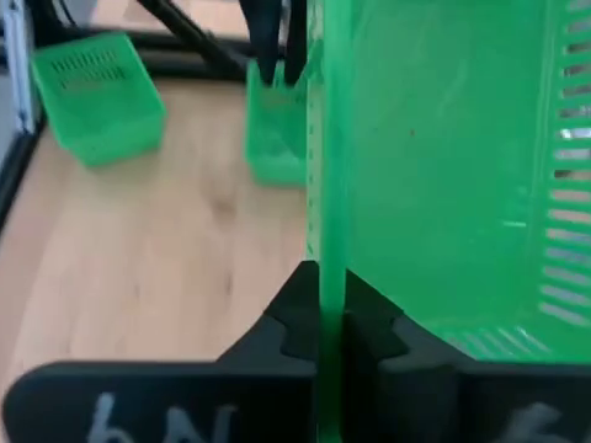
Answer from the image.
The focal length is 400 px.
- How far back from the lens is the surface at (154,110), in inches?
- Estimated at 18in.
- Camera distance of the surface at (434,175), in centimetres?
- 19cm or so.
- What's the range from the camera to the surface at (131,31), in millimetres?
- Roughly 540mm from the viewpoint.
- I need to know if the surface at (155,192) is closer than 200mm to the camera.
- no
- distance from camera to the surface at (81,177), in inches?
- About 17in.
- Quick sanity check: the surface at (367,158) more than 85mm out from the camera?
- yes
